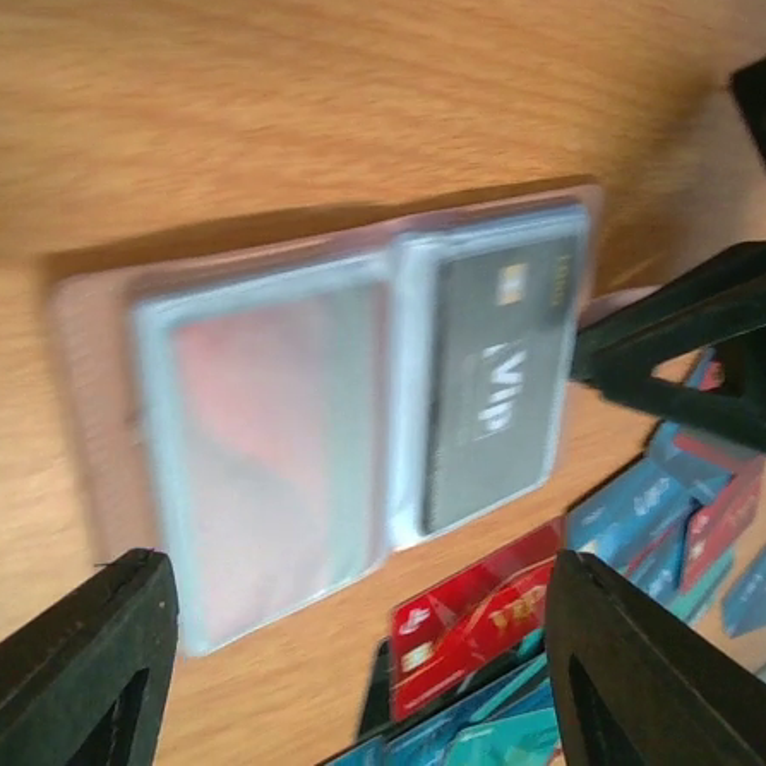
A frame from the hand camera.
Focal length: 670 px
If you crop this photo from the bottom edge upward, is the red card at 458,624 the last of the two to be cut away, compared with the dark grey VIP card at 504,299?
No.
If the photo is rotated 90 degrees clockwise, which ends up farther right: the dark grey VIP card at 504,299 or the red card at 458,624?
The dark grey VIP card.
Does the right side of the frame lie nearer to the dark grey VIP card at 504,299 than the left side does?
Yes.
